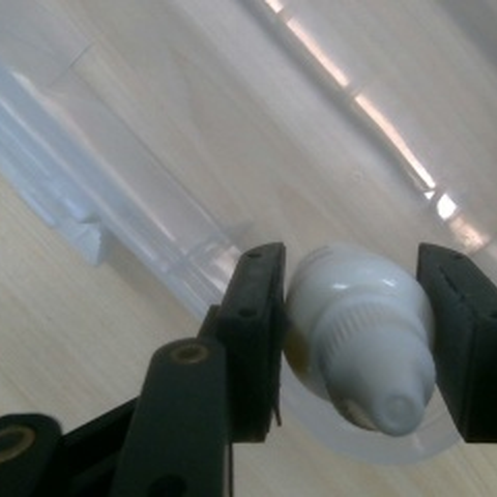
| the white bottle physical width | 0.028 m |
